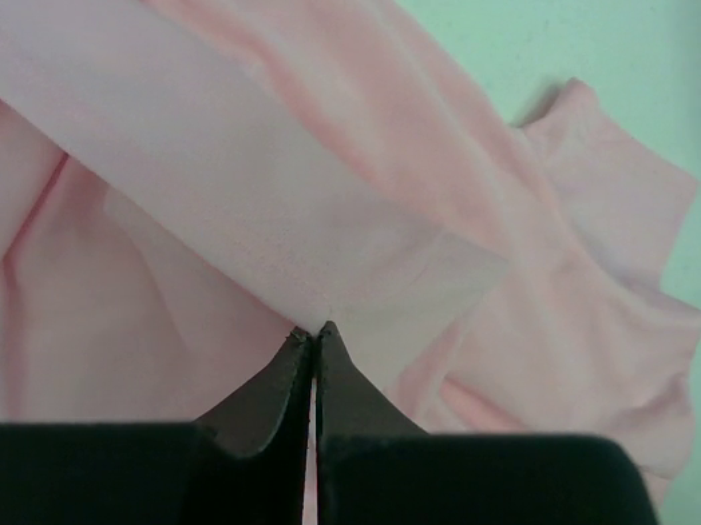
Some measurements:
Would you say the spot at pixel (456, 418) is behind the spot at pixel (323, 382), depth-wise, from the camera's view?
A. No B. Yes
Answer:
B.
How much more remote from the camera is the spot at pixel (616, 325) than the spot at pixel (11, 377)?
A. 28 millimeters B. 131 millimeters C. 61 millimeters D. 13 millimeters
Answer:
B.
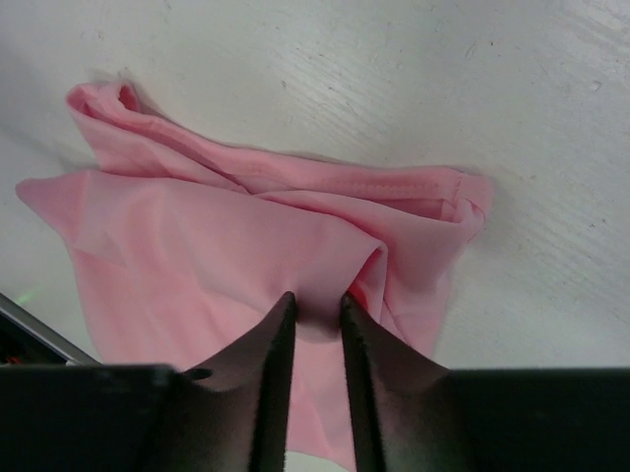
Would you say the spot at pixel (227, 169) is behind the spot at pixel (7, 224), depth-wise, from the camera's view?
A. No B. Yes
Answer:
A.
How much more remote from the camera is the spot at pixel (285, 141) than the spot at pixel (517, 88)?
A. 83 millimeters B. 44 millimeters
Answer:
B.
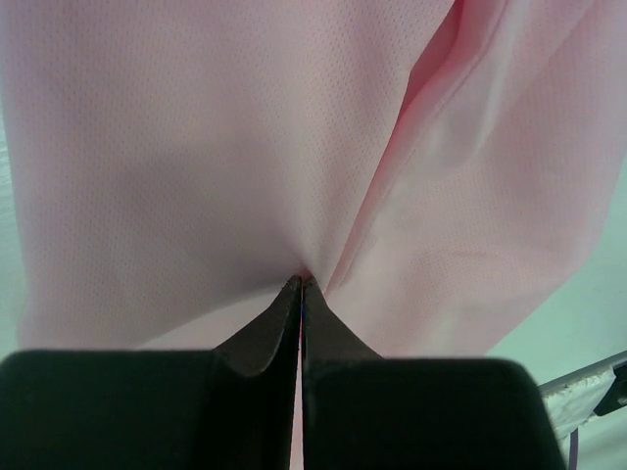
Would you say the spot at pixel (317, 306) is behind the spot at pixel (374, 178), depth-wise, from the camera's view?
A. No B. Yes
Answer:
A.
